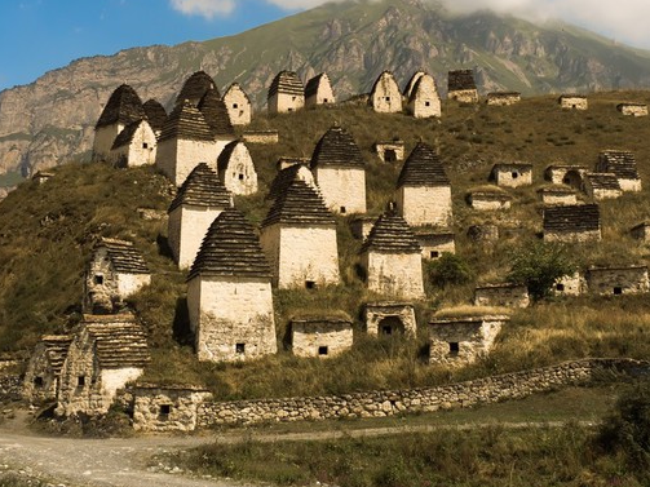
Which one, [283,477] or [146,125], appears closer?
[283,477]

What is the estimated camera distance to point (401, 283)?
1351 inches

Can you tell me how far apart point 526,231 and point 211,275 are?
768 inches

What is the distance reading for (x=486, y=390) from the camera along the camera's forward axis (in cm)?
2280

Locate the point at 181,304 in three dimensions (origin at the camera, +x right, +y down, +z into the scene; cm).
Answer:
(-523, 221, 3018)

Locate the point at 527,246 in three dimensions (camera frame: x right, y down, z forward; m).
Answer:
(8.98, 0.08, 37.83)

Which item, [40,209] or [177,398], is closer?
[177,398]

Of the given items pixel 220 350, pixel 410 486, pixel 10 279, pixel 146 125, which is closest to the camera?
pixel 410 486

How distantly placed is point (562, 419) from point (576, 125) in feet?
156

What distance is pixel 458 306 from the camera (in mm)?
27997

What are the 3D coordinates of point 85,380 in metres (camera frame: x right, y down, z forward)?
(-7.06, 4.04, 24.42)

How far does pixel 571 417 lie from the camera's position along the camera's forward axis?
20006 mm

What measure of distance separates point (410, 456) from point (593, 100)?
194 feet

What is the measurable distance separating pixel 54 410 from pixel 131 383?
115 inches

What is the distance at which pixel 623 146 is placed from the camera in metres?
59.4

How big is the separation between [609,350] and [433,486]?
347 inches

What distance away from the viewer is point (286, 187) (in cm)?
3574

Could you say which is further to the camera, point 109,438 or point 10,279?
point 10,279

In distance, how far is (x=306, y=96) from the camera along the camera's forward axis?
68003 millimetres

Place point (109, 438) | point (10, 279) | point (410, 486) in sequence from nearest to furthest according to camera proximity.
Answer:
1. point (410, 486)
2. point (109, 438)
3. point (10, 279)

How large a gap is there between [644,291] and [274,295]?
44.2 ft

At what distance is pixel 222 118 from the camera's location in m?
50.5

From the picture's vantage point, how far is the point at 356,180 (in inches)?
1774
